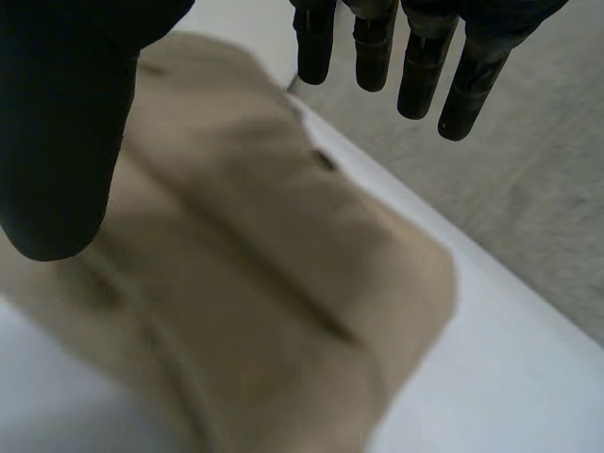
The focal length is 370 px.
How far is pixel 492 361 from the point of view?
0.280 meters

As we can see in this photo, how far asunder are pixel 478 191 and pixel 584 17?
30.7 cm

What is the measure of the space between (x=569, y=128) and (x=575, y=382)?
16.67 inches

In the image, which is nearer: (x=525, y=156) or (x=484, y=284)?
(x=484, y=284)

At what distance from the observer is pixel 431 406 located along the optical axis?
0.642 feet

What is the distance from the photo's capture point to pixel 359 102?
83.8 cm

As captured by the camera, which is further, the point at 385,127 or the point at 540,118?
the point at 385,127

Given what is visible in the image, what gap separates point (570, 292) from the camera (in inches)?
22.83

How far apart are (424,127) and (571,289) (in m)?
0.380

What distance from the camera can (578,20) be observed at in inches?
23.04

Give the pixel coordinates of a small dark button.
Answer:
[323, 159]

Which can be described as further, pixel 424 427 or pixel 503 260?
pixel 503 260

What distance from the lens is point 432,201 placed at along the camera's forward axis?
72.4 centimetres

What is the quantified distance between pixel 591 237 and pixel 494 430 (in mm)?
502

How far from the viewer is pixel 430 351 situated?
0.793 feet

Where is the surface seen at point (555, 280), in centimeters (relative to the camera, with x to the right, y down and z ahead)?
(41.3, 9.2, 59.3)

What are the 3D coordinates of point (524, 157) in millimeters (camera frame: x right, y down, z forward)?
(383, -113, 627)

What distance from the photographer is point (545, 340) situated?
1.329ft
